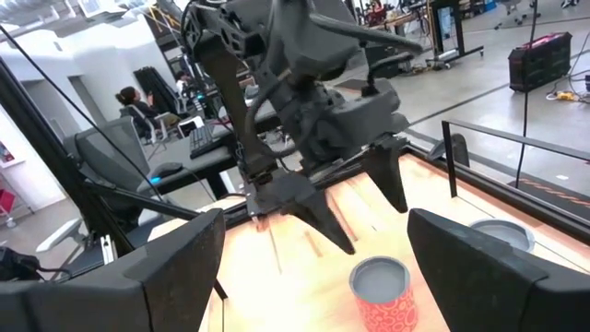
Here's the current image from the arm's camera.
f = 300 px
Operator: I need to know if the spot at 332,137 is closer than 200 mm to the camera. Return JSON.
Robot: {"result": false}
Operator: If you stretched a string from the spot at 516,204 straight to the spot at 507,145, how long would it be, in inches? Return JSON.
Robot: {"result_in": 80.1}
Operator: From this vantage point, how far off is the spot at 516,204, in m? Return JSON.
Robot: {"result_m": 0.469}
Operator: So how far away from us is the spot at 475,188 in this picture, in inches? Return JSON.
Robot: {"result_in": 21.3}
